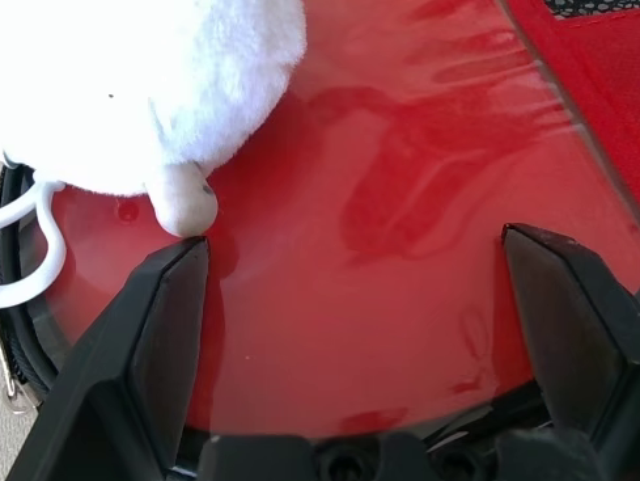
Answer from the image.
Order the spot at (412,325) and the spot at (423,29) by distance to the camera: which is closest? the spot at (412,325)
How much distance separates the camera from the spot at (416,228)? 13.6 cm
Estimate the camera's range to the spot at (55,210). 14.7 cm
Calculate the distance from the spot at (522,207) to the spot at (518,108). 3.3 cm
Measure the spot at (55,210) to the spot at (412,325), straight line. 10.5 cm
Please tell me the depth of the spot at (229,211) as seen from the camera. 14.0 cm
